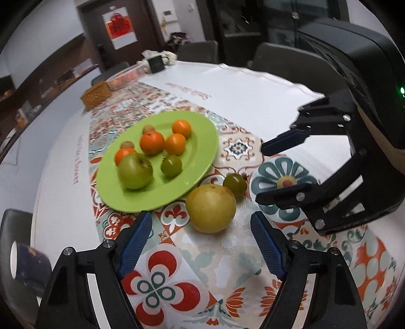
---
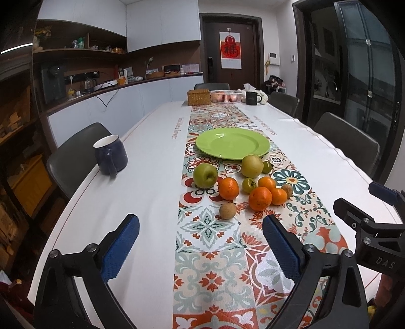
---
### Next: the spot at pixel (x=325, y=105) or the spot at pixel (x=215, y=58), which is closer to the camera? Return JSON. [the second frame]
{"estimate": "spot at pixel (x=325, y=105)"}

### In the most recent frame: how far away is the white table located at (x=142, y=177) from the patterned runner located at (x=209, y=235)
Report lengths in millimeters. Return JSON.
{"estimate_mm": 221}

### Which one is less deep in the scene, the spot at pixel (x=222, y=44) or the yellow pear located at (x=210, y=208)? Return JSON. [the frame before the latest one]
{"estimate": "yellow pear located at (x=210, y=208)"}

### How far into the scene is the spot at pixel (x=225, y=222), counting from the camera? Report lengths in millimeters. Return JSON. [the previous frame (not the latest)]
{"estimate_mm": 136}

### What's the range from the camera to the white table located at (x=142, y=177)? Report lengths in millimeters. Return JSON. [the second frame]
{"estimate_mm": 356}

